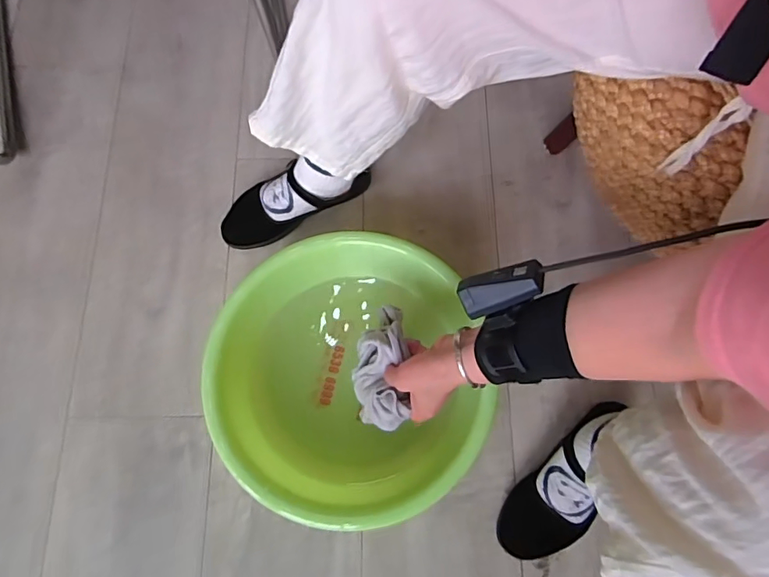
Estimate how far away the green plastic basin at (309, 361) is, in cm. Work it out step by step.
Edges: (349, 232), (349, 531)
Actual span: about 38.5 cm
Apparent span = 531 - 232 = 299 px
Focal length: about 490 px
Distance = focal length * actual span / apparent span = 490 * 38.5 / 299 = 63.1 cm
